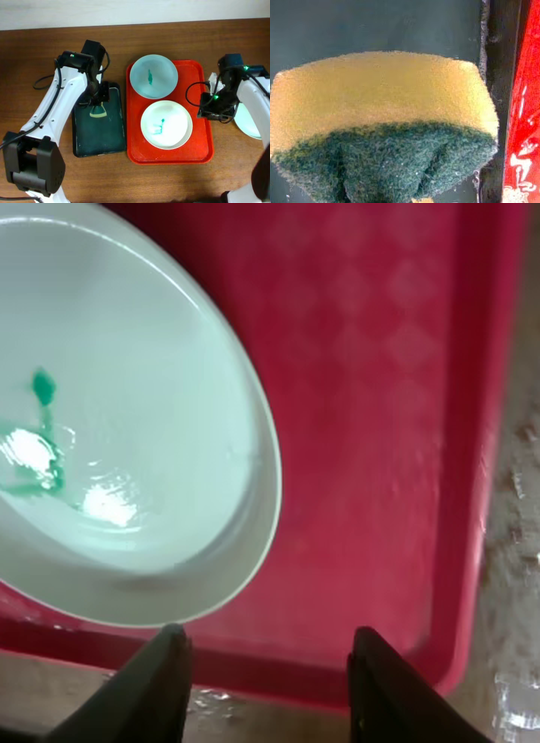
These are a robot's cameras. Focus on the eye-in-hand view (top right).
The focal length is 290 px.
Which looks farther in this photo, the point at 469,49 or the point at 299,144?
the point at 469,49

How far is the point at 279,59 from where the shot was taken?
0.618ft

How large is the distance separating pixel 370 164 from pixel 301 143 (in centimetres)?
1.6

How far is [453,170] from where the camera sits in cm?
7.3

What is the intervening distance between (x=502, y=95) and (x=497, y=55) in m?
0.03

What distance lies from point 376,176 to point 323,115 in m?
0.02

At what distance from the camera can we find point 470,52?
7.81 inches

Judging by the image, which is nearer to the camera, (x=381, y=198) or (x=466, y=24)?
(x=381, y=198)

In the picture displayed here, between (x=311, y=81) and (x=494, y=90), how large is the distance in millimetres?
163

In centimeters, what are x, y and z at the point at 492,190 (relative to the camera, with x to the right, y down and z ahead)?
(6.6, 6.7, 22.2)

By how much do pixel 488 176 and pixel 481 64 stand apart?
0.09 m

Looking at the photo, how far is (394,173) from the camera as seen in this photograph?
65 mm

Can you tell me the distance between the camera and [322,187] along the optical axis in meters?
0.07

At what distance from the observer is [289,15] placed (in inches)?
7.02

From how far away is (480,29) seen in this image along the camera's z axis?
19.3cm

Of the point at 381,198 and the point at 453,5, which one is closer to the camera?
the point at 381,198

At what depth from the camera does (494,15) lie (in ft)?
0.61

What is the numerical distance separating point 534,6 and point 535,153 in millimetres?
117

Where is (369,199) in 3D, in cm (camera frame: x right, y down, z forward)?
(-0.9, 2.4, 7.1)

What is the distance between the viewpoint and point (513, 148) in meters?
0.24

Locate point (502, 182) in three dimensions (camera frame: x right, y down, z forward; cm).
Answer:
(6.8, 5.7, 20.6)
